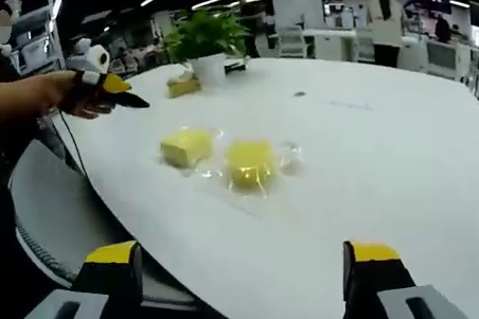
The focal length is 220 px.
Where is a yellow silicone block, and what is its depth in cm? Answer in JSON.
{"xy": [187, 147], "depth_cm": 41.1}
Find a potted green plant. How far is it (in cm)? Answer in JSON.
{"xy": [200, 41], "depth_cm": 81.1}
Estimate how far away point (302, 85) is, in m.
0.75
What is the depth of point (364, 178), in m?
0.32
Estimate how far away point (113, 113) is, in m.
0.87
